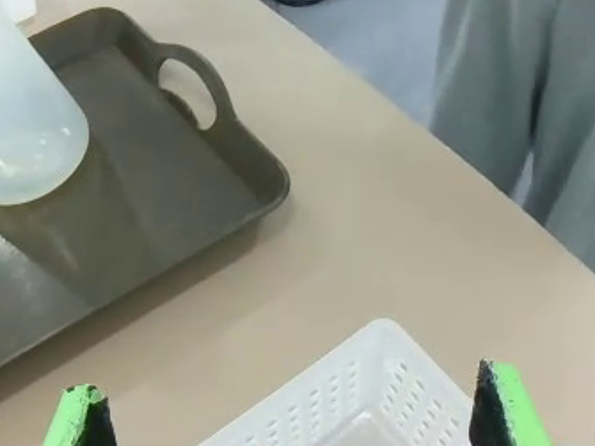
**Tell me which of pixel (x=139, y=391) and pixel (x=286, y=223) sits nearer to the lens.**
pixel (x=139, y=391)

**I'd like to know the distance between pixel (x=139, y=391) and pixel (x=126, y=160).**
178 millimetres

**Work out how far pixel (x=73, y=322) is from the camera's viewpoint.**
348 millimetres

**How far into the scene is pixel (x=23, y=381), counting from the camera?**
353 millimetres

